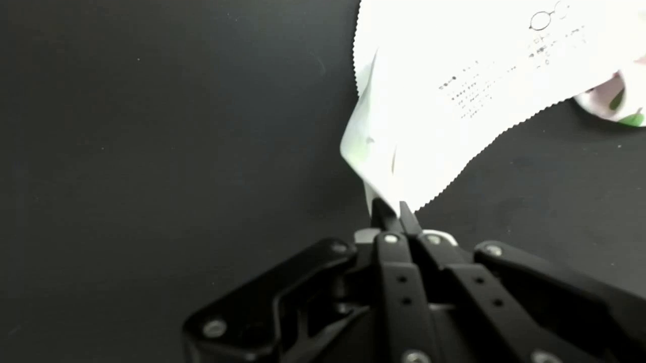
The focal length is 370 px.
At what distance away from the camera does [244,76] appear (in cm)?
25.6

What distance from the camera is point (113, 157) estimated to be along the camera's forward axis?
0.909 feet

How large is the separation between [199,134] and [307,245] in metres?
0.116

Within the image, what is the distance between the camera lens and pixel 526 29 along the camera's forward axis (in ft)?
0.745

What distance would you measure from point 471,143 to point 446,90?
4.3 cm

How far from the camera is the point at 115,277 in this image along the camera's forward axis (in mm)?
306

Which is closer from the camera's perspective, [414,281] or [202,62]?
[414,281]

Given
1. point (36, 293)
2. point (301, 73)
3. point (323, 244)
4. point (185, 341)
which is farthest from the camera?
point (36, 293)

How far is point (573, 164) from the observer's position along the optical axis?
26.0 cm

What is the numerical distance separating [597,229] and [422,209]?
13.0 cm

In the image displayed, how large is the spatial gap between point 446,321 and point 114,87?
0.880ft

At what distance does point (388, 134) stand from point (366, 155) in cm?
1.3

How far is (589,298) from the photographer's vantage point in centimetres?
9.7

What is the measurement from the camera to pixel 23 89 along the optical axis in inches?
10.53

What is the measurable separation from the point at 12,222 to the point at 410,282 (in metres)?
0.339

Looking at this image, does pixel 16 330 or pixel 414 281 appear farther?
pixel 16 330

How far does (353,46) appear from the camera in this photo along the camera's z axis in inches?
9.71

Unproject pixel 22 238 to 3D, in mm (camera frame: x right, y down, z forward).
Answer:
(-245, 45, 301)

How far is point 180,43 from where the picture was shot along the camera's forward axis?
252mm

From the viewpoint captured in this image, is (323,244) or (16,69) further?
(16,69)

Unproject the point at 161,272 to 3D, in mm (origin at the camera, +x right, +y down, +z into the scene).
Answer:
(-133, 73, 302)

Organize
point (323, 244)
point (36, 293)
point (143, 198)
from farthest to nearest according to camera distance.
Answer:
point (36, 293) > point (143, 198) > point (323, 244)

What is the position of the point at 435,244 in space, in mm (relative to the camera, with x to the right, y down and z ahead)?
(37, 21, 124)
